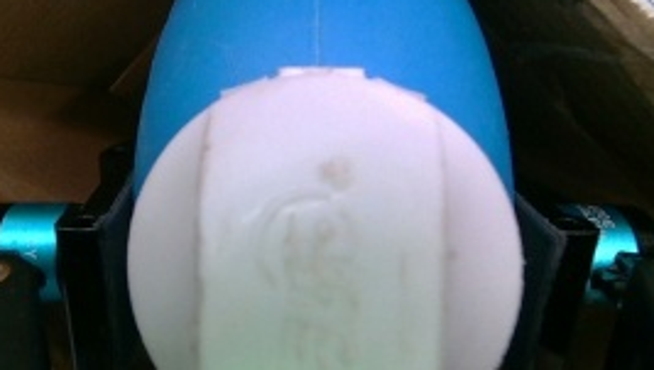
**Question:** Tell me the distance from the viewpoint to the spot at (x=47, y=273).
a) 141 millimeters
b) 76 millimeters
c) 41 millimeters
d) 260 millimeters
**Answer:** b)

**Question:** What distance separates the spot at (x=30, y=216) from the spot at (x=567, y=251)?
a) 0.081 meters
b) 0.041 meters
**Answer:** a)

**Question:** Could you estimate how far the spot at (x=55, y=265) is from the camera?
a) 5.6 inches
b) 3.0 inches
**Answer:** b)

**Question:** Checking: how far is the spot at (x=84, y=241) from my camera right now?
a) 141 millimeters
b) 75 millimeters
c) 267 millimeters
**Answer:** b)

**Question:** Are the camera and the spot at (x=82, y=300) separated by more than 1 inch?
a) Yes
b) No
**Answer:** a)

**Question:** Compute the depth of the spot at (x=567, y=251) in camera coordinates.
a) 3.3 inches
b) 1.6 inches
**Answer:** a)

